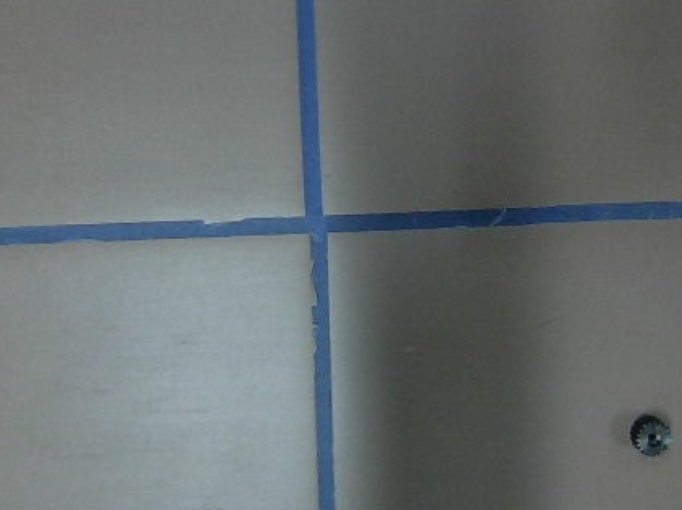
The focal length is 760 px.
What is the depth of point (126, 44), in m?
0.41
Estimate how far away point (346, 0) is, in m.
0.41
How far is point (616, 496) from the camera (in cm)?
45.9
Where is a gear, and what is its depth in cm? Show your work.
Position in the image: (650, 431)
Edge pixels: (651, 415), (651, 455)
Span in pixels = 455 - 415 = 40 px
Real span ≈ 2.4 cm
Depth = focal length · real span / span in pixels = 760 · 2.4 / 40 = 45.6 cm
